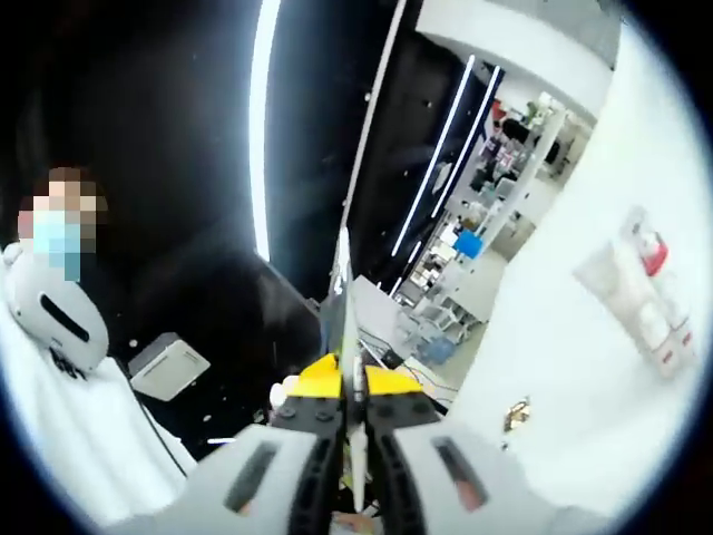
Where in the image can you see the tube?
[618, 292]

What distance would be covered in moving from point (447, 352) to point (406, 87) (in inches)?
157.07

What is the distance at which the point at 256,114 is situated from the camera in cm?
123.6

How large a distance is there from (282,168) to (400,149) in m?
2.110

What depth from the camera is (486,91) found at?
3.812 m

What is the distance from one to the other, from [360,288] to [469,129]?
4.827 m

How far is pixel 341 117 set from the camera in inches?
85.03

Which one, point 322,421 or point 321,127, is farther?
point 321,127

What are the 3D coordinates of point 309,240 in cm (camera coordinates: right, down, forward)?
(-62.1, -36.1, 317.6)

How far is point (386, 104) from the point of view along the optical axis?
2503 millimetres

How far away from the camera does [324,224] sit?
321.0cm

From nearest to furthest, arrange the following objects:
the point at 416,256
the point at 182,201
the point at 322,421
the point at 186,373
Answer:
the point at 322,421, the point at 182,201, the point at 186,373, the point at 416,256

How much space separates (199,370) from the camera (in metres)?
2.370

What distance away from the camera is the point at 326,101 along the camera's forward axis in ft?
6.220

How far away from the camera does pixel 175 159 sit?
124.3 centimetres

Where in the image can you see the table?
(568, 400)

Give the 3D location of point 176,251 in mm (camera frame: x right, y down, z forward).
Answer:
(-1640, -138, 1701)

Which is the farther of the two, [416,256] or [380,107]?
[416,256]

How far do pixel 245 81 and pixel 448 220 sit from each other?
16.484ft
